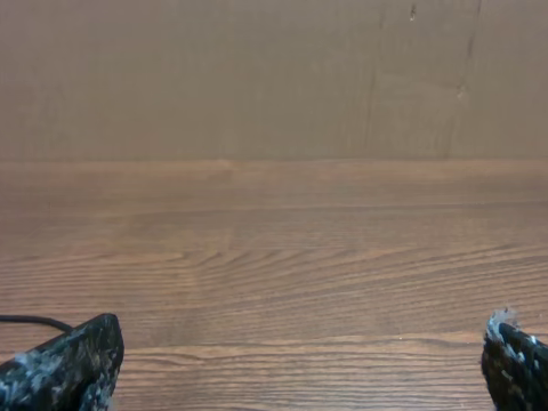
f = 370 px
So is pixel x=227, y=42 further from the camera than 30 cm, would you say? Yes
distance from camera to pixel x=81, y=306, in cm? 34.1 cm
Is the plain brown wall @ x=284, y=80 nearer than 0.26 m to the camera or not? No
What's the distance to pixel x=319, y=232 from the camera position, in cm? 43.2 cm
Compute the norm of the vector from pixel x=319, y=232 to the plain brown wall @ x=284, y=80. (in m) 0.262 m
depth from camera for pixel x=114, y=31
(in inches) 21.1 in
